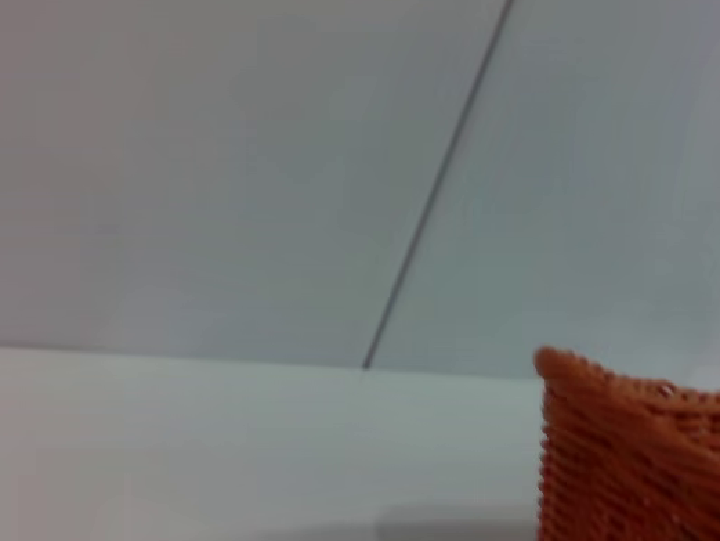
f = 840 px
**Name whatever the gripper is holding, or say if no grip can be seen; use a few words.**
No grip visible

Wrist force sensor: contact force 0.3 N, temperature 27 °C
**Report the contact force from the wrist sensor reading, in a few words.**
0.3 N

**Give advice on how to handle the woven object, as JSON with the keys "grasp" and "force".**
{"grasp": "pinch the upper rim", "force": "gentle"}

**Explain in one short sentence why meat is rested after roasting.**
Resting helps the meat keep more of its juices when it is sliced.

**farther from camera: the spot at pixel [641, 251] or the spot at pixel [525, 502]?**
Between the spot at pixel [641, 251] and the spot at pixel [525, 502], the one lying at greater depth is the spot at pixel [641, 251].

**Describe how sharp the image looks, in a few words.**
Soft and slightly blurry

